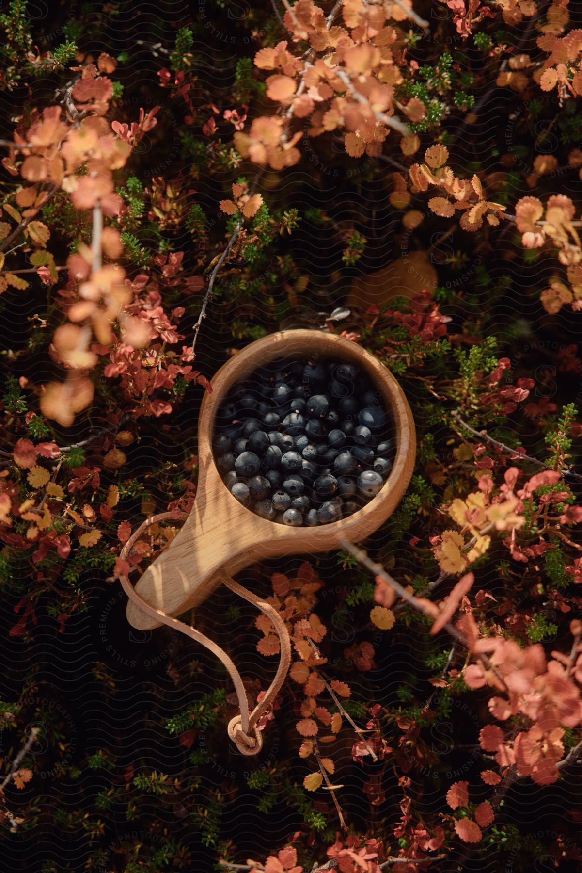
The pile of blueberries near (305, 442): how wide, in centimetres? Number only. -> 7.3
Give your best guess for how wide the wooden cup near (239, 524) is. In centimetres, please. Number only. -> 7.2
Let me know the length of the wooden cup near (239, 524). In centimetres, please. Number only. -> 14.5
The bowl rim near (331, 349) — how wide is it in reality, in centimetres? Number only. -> 9.0
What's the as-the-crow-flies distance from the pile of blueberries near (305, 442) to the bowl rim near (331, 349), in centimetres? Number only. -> 4.2
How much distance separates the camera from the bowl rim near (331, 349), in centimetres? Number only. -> 43.2
